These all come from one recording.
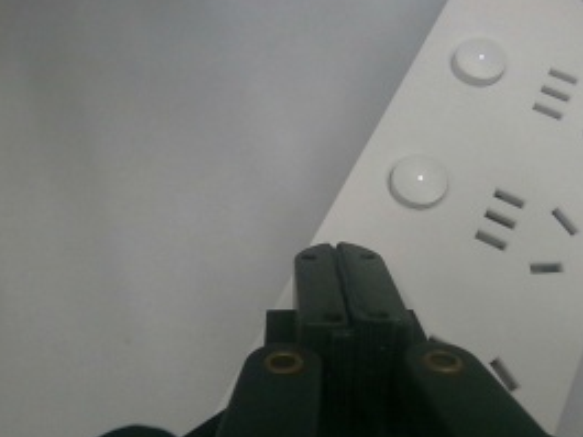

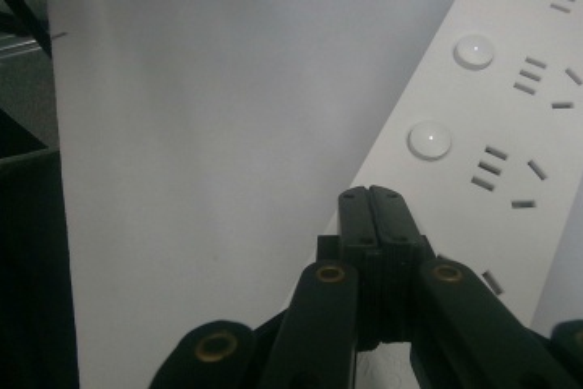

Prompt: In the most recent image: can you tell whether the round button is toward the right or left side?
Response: Right

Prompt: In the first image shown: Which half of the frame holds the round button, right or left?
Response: Right

